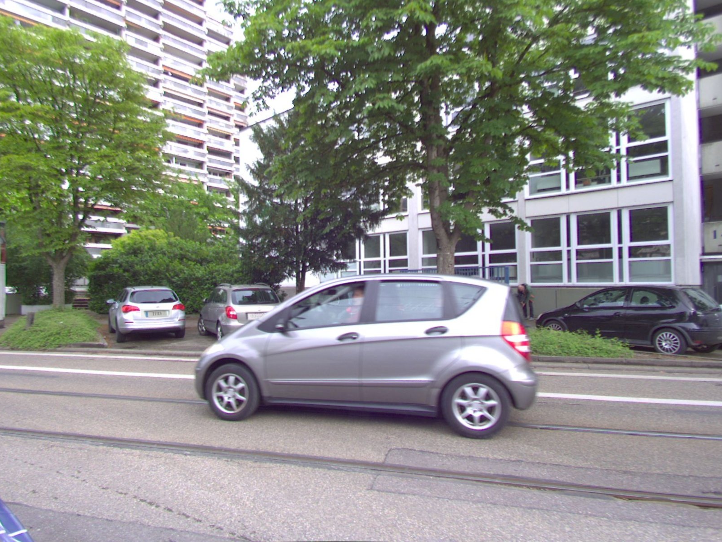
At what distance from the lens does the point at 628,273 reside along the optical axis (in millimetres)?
17543

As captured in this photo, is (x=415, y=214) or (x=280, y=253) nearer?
(x=280, y=253)

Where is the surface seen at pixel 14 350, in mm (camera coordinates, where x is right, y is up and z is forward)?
(-8807, -1955, 11018)

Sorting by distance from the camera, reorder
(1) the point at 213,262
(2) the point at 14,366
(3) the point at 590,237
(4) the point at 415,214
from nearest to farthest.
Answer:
(2) the point at 14,366 < (1) the point at 213,262 < (4) the point at 415,214 < (3) the point at 590,237

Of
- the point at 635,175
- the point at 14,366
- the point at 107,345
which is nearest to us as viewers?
the point at 14,366

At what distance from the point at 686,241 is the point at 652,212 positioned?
13.1 feet

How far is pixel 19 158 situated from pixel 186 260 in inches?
398

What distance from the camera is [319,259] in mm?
17306

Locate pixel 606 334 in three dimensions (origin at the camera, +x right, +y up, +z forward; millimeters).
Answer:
(2140, -537, 4058)

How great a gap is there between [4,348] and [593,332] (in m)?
13.5

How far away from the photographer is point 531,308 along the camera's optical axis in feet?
14.9

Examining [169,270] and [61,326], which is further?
[169,270]

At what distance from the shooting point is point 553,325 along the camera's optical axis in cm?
413

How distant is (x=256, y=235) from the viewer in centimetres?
1689

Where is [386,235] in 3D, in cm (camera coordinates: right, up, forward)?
(137, 186, 2474)

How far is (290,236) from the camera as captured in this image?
15.9m

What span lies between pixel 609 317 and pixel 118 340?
11.6 m

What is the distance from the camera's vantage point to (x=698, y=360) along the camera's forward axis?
790cm

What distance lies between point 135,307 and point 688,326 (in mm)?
12297

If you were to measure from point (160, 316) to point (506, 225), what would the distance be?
683 inches

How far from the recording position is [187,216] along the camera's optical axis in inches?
1670

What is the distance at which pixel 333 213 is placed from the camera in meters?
14.3

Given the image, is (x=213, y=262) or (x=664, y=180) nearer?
(x=664, y=180)
